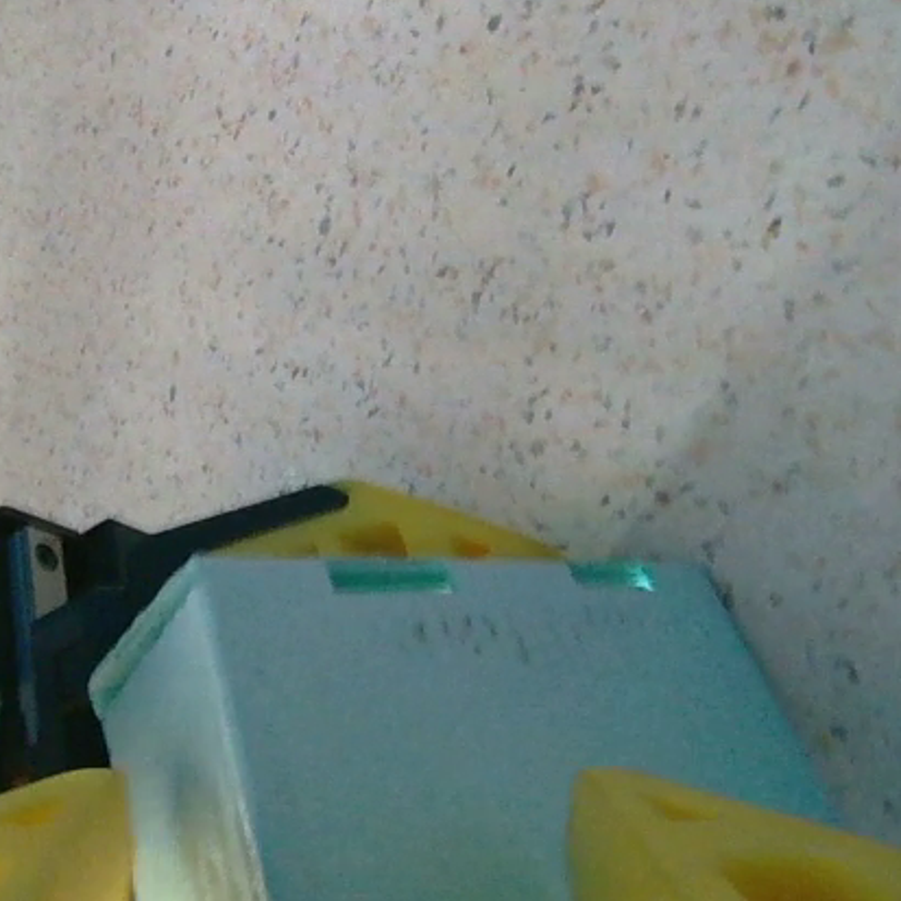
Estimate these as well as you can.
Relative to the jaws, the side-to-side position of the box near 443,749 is 1.1 cm right.
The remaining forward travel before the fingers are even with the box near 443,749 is 0.9 cm.
